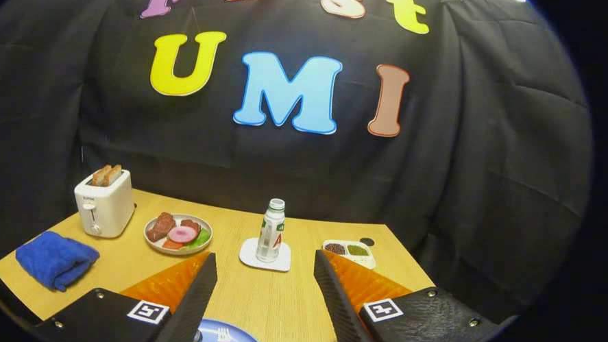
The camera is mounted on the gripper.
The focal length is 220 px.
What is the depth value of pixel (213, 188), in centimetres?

76cm

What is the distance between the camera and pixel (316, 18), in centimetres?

61cm

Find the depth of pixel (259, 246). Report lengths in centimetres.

54cm

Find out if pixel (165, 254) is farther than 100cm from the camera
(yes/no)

No

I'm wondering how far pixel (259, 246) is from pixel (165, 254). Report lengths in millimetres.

246mm

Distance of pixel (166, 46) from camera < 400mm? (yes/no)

No

